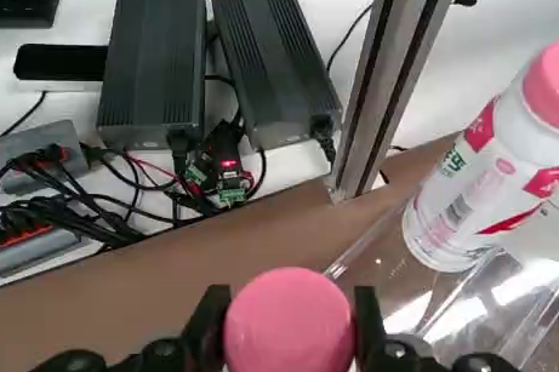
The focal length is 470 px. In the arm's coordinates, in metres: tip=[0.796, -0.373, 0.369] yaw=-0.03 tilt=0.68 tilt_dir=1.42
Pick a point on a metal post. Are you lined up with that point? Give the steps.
Metal post: pixel (415, 5)
Spot straight below the gripper: (293, 309)
Gap right in the picture ~ 0.074 m
Gap up in the picture ~ 0.204 m
Picture right, in the arm's axes = (cos(yaw), sin(yaw)) = (cos(-0.03), sin(-0.03)) = (1.000, -0.030)
Picture up, in the arm's axes = (-sin(yaw), cos(yaw)) = (0.030, 1.000)
Move = gap right * picture right + gap up * picture up = 0.074 * (1.000, -0.030) + 0.204 * (0.030, 1.000) = (0.080, 0.202) m
Target = tip + move = (0.796, -0.373) + (0.080, 0.202) = (0.876, -0.171) m
Length of the move = sqrt(0.080**2 + 0.202**2) = 0.217 m
Lined up (within 0.02 m)? 0.217 >= 0.02, so no
